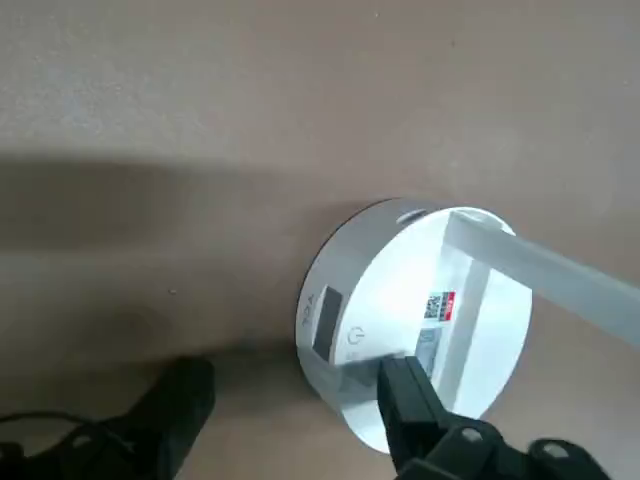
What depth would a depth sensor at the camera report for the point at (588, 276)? approx. 11.3 cm
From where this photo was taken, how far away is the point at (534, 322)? approx. 26.8 cm
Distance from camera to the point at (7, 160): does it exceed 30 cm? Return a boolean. false
